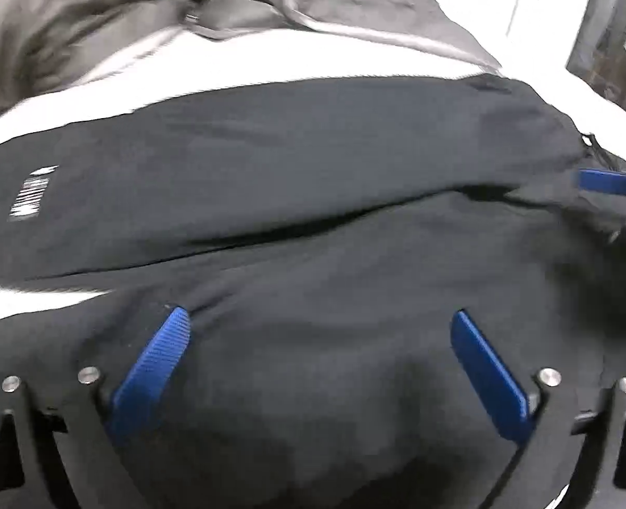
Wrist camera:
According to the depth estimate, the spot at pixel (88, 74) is 0.37 m from the camera.
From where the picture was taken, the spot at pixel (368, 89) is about 0.32 m away.
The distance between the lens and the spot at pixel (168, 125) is 0.26 m.
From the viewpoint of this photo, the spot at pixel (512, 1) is 1.30 m away.
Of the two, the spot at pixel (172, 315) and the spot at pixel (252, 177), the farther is the spot at pixel (252, 177).
